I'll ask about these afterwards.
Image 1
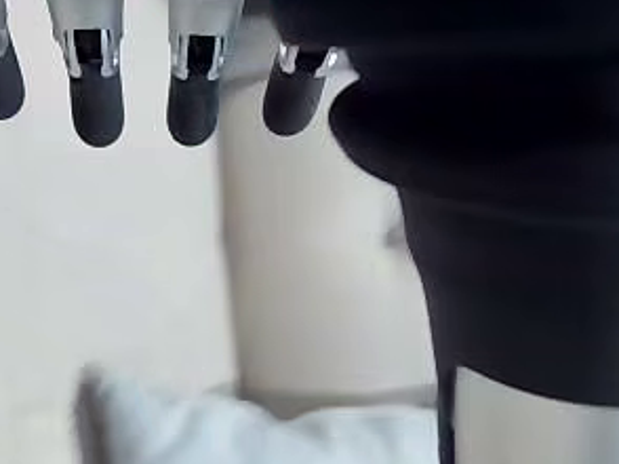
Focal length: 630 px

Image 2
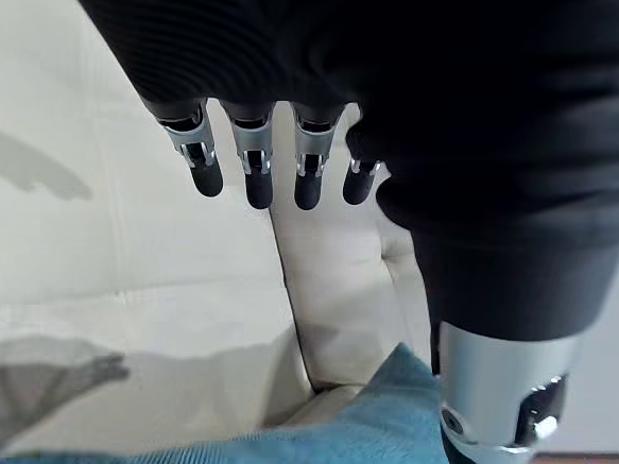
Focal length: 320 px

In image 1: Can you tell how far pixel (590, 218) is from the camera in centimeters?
I'd say 6.3 centimetres.
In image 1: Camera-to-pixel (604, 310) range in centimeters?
It's 7.0 centimetres away.
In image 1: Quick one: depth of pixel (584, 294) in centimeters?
That's 6.9 centimetres.
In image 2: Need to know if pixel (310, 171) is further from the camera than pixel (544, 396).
Yep
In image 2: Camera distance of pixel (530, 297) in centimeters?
Pixel (530, 297) sits about 5.9 centimetres away.
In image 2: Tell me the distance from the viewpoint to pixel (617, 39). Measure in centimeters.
4.2 centimetres.
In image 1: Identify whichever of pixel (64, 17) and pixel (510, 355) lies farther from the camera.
That's pixel (64, 17).
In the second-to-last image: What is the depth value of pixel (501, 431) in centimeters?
The camera is 8.5 centimetres from pixel (501, 431).
